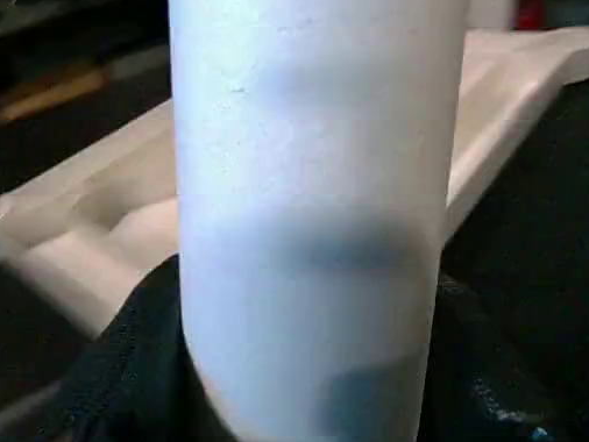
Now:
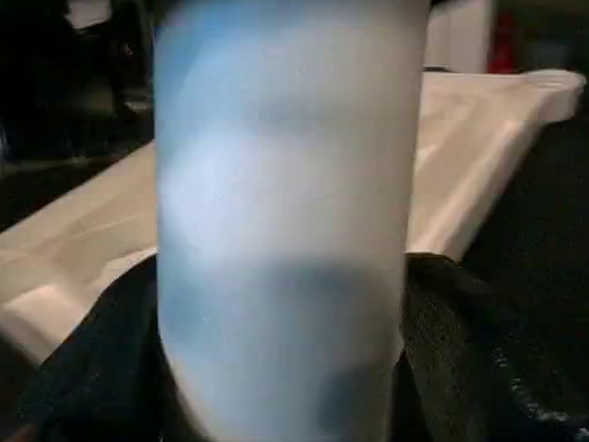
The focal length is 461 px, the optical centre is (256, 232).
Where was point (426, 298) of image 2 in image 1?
on the gripper
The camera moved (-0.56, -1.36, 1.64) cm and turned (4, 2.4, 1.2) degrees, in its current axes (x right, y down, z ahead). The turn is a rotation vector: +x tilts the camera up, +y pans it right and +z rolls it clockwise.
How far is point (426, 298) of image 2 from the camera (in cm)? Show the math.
Match in image 1: it moves with the camera, so can't triangulate
Estimated depth ~ 8.1 cm
